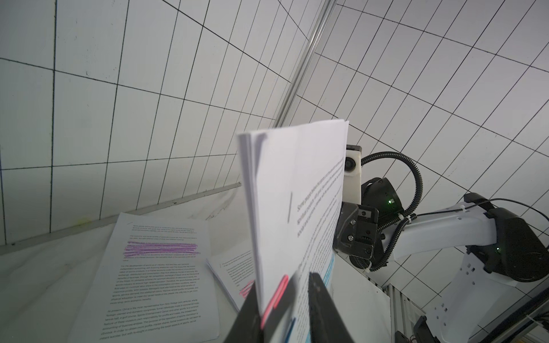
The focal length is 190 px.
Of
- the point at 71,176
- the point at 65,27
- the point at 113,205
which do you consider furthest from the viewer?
the point at 113,205

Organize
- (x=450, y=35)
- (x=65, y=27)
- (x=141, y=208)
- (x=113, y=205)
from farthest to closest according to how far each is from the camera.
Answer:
(x=450, y=35), (x=141, y=208), (x=113, y=205), (x=65, y=27)

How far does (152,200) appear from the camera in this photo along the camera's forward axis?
0.560 metres

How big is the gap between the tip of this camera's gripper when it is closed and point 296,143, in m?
0.065

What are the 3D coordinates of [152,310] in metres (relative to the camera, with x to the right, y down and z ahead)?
(-0.237, 0.232, 0.345)

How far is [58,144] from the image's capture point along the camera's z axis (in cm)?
33.9

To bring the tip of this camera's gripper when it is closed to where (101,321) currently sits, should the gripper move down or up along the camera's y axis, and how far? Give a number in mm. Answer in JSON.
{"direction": "down", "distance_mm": 171}

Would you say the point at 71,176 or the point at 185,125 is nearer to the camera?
the point at 71,176

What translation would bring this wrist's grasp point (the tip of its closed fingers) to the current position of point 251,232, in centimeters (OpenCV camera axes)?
(-1.0, -3.4, -3.8)

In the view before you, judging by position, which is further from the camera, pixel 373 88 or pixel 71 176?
pixel 373 88

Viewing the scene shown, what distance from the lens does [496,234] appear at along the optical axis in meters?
0.310

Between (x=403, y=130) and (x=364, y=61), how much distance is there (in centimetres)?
26.2

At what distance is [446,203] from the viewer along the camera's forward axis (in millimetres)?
609

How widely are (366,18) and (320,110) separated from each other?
31.6 cm

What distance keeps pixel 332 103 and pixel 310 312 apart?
0.745m

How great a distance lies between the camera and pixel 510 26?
0.500 metres

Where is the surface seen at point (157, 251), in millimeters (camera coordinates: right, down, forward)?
(-288, 169, 435)

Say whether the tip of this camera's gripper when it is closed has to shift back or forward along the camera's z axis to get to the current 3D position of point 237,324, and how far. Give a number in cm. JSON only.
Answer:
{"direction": "back", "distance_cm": 3.1}

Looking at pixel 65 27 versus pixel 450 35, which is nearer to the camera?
pixel 65 27

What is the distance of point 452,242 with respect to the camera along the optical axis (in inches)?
13.10

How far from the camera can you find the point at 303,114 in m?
0.799

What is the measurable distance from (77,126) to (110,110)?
0.057 m

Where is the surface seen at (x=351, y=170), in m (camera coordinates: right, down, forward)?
(0.095, -0.003, 0.271)

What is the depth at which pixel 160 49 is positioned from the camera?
1.259ft

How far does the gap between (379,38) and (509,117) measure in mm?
424

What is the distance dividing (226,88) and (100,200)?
406 millimetres

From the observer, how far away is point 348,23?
68.5 centimetres
